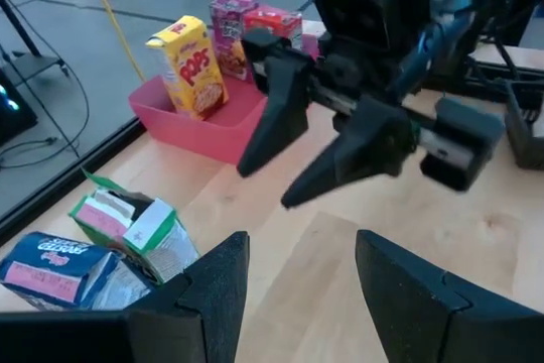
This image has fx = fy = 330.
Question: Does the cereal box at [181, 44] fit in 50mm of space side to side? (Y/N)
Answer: N

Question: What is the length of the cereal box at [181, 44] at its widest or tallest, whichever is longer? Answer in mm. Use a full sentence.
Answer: In the real world, the longest dimension of the cereal box at [181, 44] is about 129mm.

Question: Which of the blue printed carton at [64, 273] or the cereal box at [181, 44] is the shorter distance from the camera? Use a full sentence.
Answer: Between the cereal box at [181, 44] and the blue printed carton at [64, 273], the nearer to the camera turns out to be the blue printed carton.

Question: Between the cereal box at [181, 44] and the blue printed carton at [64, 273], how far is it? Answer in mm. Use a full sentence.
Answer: As the crow flies, the blue printed carton at [64, 273] to the cereal box at [181, 44] is 315mm.

